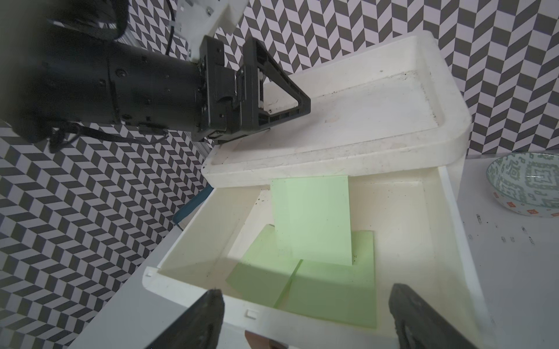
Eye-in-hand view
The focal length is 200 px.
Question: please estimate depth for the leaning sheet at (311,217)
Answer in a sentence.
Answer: Relative to the camera, the leaning sheet at (311,217) sits at a depth of 194 millimetres.

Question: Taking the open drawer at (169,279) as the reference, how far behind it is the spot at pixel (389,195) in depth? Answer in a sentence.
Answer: Relative to the open drawer at (169,279), the spot at pixel (389,195) is further back by 45 millimetres.

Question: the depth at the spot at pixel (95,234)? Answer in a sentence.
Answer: In this image, the depth of the spot at pixel (95,234) is roughly 519 millimetres.

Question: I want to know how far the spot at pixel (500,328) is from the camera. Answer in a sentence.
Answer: The spot at pixel (500,328) appears at a camera distance of 233 millimetres.

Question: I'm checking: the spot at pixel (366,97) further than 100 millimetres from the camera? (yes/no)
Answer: Yes.

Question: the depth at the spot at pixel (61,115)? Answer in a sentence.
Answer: From the lens, the spot at pixel (61,115) is about 130 millimetres away.

